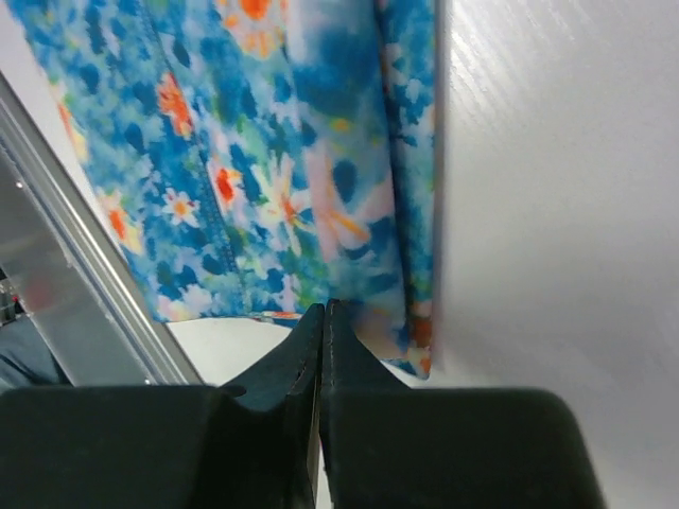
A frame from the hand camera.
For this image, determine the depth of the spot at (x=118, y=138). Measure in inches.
8.0 in
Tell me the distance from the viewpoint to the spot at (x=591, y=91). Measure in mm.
89 mm
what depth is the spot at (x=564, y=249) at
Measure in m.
0.107 m
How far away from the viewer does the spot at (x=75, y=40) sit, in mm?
193 mm
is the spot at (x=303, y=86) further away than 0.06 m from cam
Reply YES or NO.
YES
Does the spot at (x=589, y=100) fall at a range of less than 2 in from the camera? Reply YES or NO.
NO
